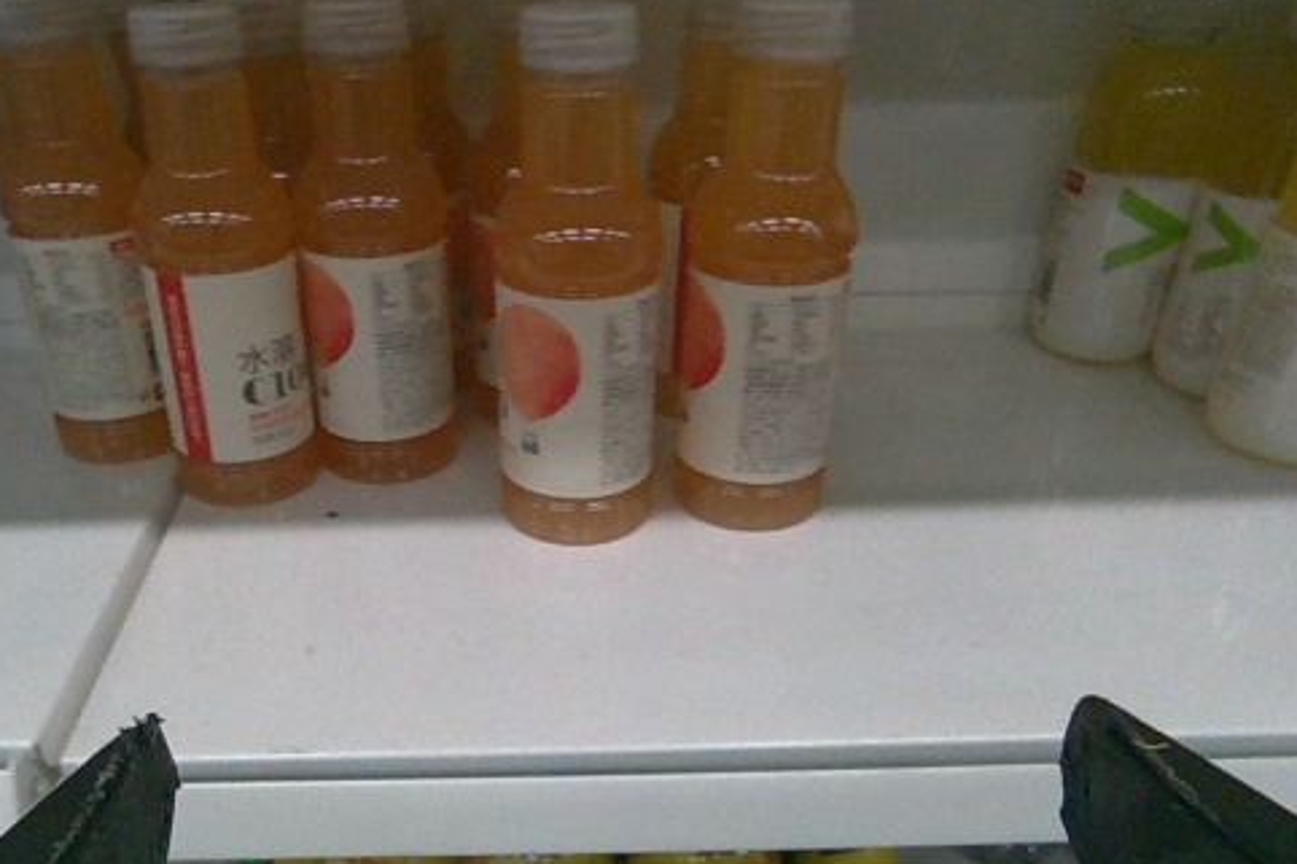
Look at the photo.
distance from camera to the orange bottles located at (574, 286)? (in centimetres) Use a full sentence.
The range from the camera to the orange bottles located at (574, 286) is 38.2 cm.
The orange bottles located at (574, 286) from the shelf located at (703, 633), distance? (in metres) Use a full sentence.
The direct distance between the orange bottles located at (574, 286) and the shelf located at (703, 633) works out to 0.131 m.
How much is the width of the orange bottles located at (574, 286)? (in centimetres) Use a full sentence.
The width of the orange bottles located at (574, 286) is 5.8 cm.
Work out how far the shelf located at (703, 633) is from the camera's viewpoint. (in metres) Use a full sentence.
The z-distance from the camera to the shelf located at (703, 633) is 0.387 m.
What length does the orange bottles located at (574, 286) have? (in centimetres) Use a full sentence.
In real life, the orange bottles located at (574, 286) is about 19.6 cm long.
